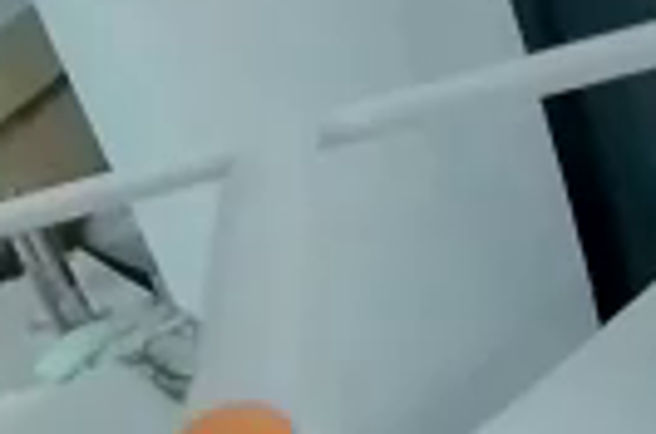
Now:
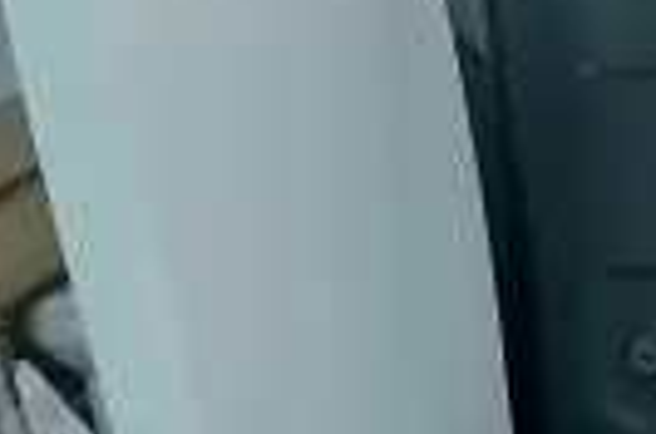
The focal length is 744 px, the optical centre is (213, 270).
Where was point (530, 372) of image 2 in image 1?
[580, 147]
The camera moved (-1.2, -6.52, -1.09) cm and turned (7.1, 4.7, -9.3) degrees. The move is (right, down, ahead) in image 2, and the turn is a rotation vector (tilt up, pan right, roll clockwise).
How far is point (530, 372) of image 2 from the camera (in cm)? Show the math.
Same point in image 1: (580, 147)
Lens distortion: too large to triangulate
Estimated depth ≈ 56.6 cm
